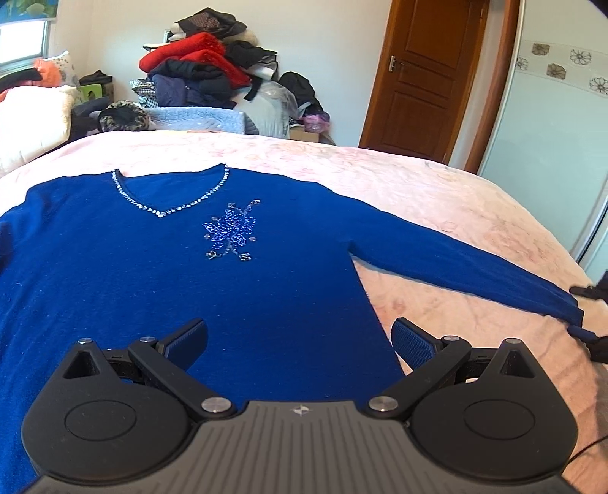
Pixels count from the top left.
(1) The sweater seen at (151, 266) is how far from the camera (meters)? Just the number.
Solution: 0.24
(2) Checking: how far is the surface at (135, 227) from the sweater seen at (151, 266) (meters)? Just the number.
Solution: 0.07
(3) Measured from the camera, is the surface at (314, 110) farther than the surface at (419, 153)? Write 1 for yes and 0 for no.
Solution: 0
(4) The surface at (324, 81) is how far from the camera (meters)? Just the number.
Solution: 1.94
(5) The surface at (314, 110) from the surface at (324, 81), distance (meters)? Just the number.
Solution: 0.35
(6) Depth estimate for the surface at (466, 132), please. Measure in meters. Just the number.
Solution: 2.06
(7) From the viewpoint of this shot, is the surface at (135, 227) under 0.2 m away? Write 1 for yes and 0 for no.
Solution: 0
